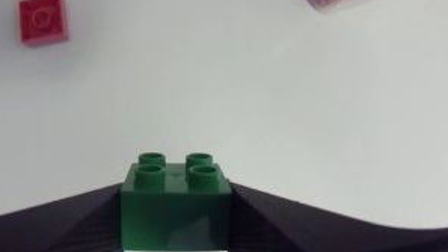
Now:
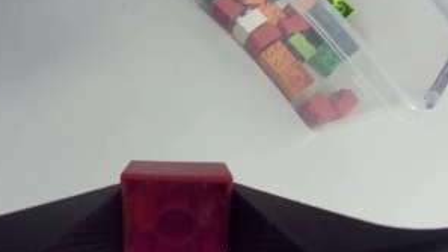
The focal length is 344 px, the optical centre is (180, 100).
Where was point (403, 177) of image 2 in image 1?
[427, 80]
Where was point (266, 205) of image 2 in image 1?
on the gripper
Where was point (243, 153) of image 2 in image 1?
[229, 41]
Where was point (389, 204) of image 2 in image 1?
[413, 113]
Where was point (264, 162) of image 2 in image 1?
[259, 53]
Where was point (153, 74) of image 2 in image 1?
out of view
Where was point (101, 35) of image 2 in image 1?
out of view
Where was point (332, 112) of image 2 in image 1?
out of view
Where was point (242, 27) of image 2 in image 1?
out of view
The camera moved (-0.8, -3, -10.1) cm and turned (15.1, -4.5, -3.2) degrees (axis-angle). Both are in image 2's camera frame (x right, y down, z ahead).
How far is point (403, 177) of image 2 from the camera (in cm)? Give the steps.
Same point in image 1: (427, 80)
Lens distortion: too large to triangulate
Estimated depth ≈ 35.9 cm
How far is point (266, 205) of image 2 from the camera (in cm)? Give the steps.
Same point in image 1: it moves with the camera, so can't triangulate
Estimated depth ≈ 7.2 cm
